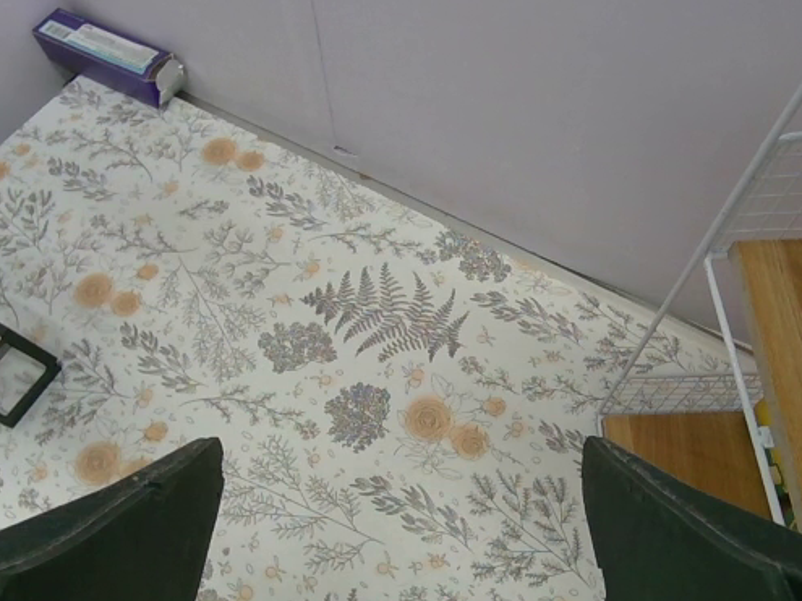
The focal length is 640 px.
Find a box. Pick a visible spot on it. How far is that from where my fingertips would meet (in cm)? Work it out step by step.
Where the fingertips would meet: pixel (399, 452), depth ≈ 14.9 cm
Box: pixel (133, 67), depth ≈ 68.2 cm
Forward = object depth - fingertip depth = 68.2 - 14.9 = 53.3 cm
Right of the fingertips ≈ -29.2 cm
Down from the fingertips ≈ -34.6 cm
Total distance = √(forward² + right² + down²) = √(53.3² + (-29.2)² + (-34.6)²) = 69.9 cm
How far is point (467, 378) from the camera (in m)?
0.548
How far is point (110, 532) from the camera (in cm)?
9.4
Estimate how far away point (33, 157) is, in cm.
70.1
